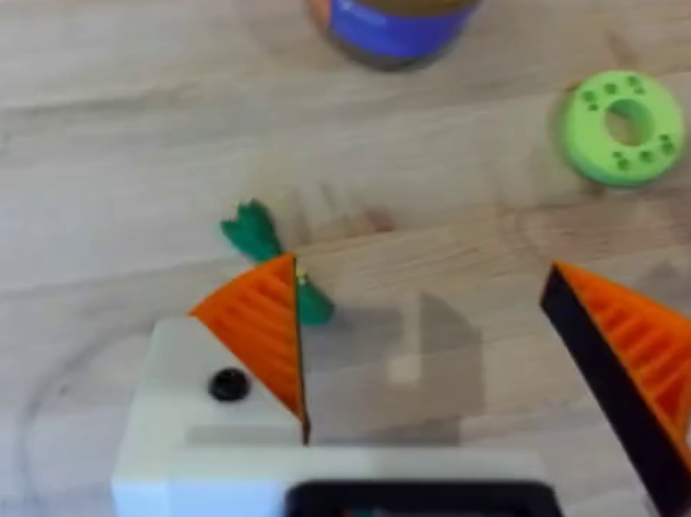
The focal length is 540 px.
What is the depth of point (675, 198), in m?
0.413
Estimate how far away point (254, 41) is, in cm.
41.9
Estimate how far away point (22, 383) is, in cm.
36.2
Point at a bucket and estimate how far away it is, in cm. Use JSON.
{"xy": [395, 28], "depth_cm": 35.3}
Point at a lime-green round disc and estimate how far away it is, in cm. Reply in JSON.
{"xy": [621, 92], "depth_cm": 40.6}
